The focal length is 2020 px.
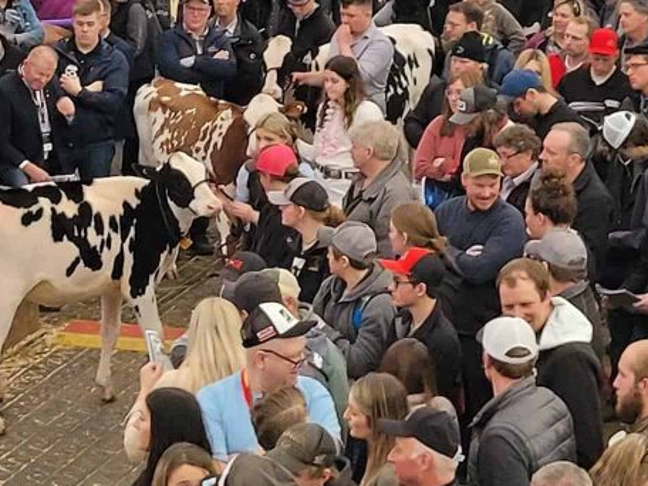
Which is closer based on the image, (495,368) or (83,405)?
(495,368)

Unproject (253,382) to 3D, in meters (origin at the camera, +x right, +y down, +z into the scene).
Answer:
(-0.27, 0.54, 7.76)

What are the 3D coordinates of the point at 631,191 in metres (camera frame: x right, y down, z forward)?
(1.65, -0.28, 10.96)

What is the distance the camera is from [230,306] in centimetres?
782

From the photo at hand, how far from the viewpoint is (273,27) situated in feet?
51.0

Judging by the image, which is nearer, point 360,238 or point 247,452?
point 247,452

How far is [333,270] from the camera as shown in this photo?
9.06 meters

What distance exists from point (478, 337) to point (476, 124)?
7.80 ft

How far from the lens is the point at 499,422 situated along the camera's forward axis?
7190 mm

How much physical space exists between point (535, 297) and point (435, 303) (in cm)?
66

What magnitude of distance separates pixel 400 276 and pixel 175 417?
1.85 meters

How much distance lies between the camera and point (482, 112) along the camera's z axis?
1130 centimetres

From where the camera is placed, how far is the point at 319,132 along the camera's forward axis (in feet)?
40.0

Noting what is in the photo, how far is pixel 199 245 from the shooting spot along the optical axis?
47.6 ft

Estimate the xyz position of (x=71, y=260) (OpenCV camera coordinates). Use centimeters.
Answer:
(-139, 10, 1113)

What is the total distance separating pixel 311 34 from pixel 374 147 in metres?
4.64

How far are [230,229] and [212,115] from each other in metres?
0.83

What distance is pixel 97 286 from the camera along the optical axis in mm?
11335

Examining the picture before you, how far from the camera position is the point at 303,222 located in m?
9.81

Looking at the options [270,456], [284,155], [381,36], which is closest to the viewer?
[270,456]

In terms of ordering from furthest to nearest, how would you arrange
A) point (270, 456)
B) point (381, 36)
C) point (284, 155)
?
point (381, 36) > point (284, 155) > point (270, 456)

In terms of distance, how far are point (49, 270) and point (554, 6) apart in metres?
4.58

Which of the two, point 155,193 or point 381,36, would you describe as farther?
point 381,36
